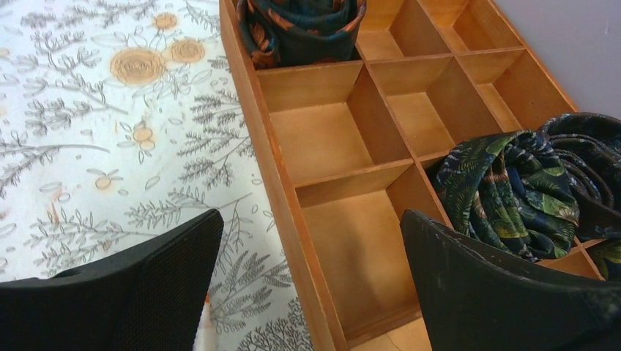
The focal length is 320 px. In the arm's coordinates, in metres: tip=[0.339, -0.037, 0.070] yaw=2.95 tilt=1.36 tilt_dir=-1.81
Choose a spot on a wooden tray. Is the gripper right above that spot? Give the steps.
Wooden tray: pixel (359, 121)
Spot straight below the gripper: (304, 230)
Gap right in the image ≈ 0.050 m
Gap up in the image ≈ 0.105 m
Image right, in the arm's axes = (cos(yaw), sin(yaw)) = (cos(2.95), sin(2.95)) = (-0.982, 0.190)
Image up, in the arm's axes = (-sin(yaw), cos(yaw)) = (-0.190, -0.982)
Move = gap right × image right + gap up × image up = 0.050 × (-0.982, 0.190) + 0.105 × (-0.190, -0.982) = (-0.069, -0.094) m
Goal = tip + move = (0.339, -0.037) + (-0.069, -0.094) = (0.270, -0.131) m
Distance to move = √((-0.069)² + (-0.094)²) = 0.117 m
Lined up (within 0.02 m)? 0.117 ≥ 0.02, so no
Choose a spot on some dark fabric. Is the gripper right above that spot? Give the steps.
Dark fabric: pixel (298, 32)
Spot straight below the gripper: (304, 230)
Gap right in the image ≈ -0.010 m
Gap up in the image ≈ 0.117 m
Image right, in the arm's axes = (cos(yaw), sin(yaw)) = (cos(2.95), sin(2.95)) = (-0.982, 0.190)
Image up, in the arm's axes = (-sin(yaw), cos(yaw)) = (-0.190, -0.982)
Move = gap right × image right + gap up × image up = -0.010 × (-0.982, 0.190) + 0.117 × (-0.190, -0.982) = (-0.012, -0.117) m
Goal = tip + move = (0.339, -0.037) + (-0.012, -0.117) = (0.327, -0.154) m
Distance to move = √((-0.012)² + (-0.117)²) = 0.118 m
Lined up (within 0.02 m)? 0.118 ≥ 0.02, so no
